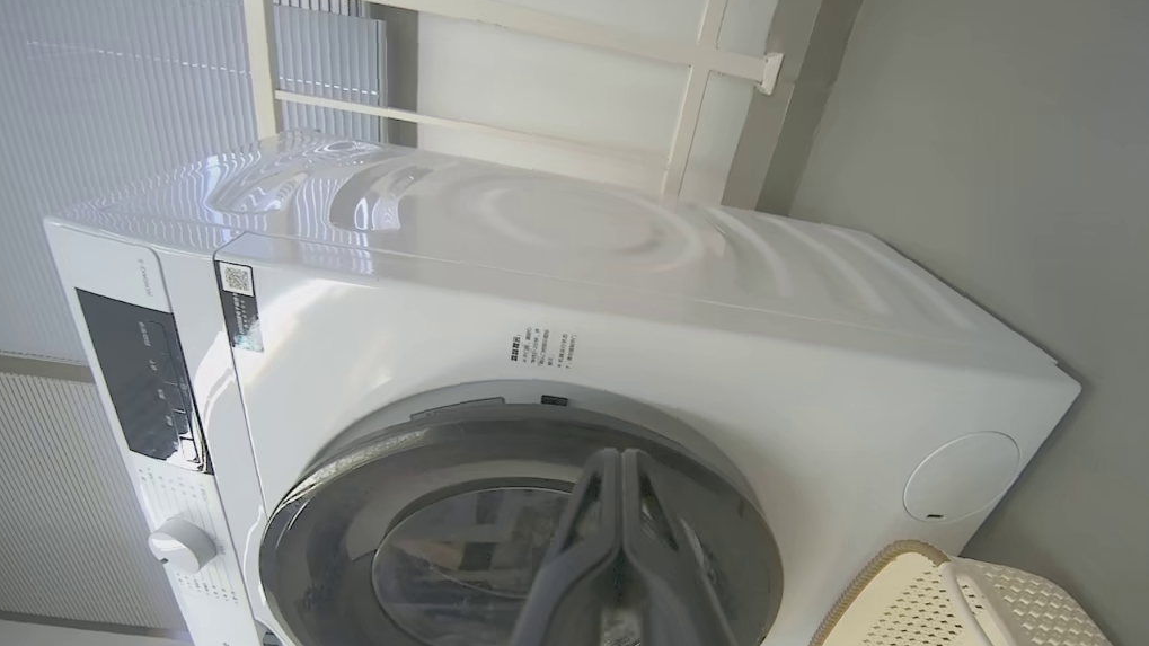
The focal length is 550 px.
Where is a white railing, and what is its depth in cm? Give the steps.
Location: (701, 56)
Edges: (252, 82), (775, 82)
Size in the image = 775 - 252 = 523 px
Actual size ~ 96.7 cm
Distance = focal length * actual size / size in the image = 550 * 96.7 / 523 = 101.7 cm
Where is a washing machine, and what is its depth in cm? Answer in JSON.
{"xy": [391, 324], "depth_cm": 39.1}
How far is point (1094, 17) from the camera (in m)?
0.50
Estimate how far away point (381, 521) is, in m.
0.46
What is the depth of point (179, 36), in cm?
98.2
